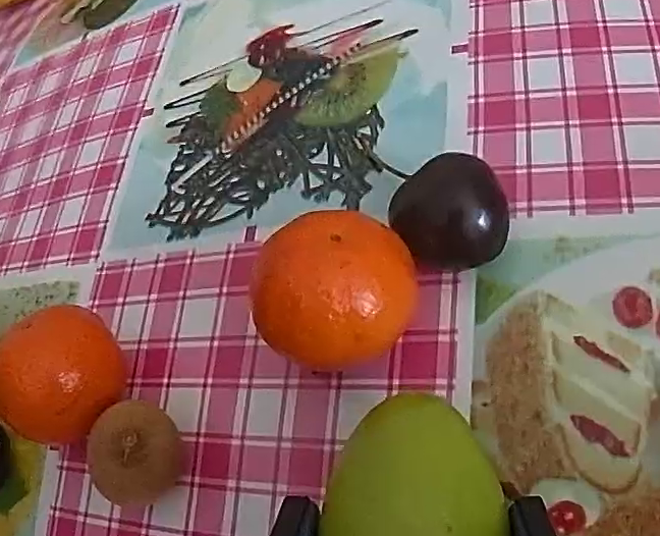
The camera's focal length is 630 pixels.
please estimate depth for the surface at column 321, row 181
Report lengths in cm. 17.5 cm
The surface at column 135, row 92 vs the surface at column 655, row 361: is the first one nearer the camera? no
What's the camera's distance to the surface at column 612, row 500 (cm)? 11.0 cm
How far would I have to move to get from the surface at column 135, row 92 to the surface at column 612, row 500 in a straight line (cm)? 21.6 cm
